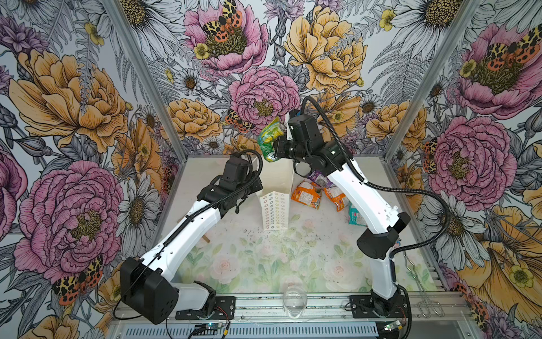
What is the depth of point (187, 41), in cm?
82.8
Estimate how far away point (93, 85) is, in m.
0.658
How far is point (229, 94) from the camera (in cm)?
98.7
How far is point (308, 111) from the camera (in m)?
1.058
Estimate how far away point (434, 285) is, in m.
0.809
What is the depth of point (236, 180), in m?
0.596
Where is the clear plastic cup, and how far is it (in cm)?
(295, 298), 78.6 cm
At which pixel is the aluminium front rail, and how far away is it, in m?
(422, 305), 0.772 m
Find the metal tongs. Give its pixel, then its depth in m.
(424, 307), 0.764 m
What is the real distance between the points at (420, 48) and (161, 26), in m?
0.991
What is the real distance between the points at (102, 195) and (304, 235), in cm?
75.3
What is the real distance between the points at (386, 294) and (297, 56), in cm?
89.6
